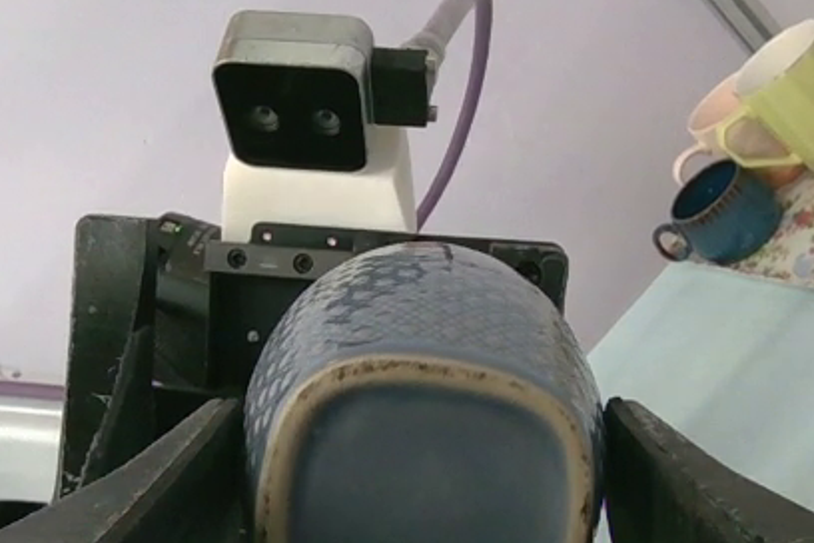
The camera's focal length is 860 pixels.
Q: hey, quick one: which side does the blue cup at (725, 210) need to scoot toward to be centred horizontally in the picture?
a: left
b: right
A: a
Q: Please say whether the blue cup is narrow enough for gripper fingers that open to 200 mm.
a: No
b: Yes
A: b
